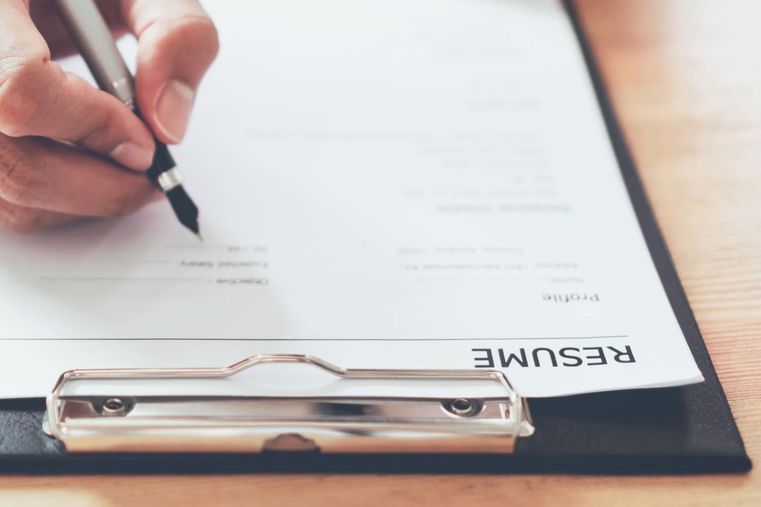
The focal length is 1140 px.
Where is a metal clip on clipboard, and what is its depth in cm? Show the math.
Pixel: (290, 413)
Opposite edges: (47, 409), (529, 413)
Size in pixels = sqrt((529 - 47)^2 + (413 - 409)^2) = 482 px
Real size: about 11.8 cm
Depth = focal length * real size / size in pixels = 1140 * 11.8 / 482 = 27.9 cm
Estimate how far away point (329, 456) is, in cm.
28.2
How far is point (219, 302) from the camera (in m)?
0.312
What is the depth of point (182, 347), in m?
0.301
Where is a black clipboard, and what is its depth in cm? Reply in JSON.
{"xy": [553, 438], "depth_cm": 28.4}
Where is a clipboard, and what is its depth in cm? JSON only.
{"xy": [302, 424], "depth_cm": 27.9}
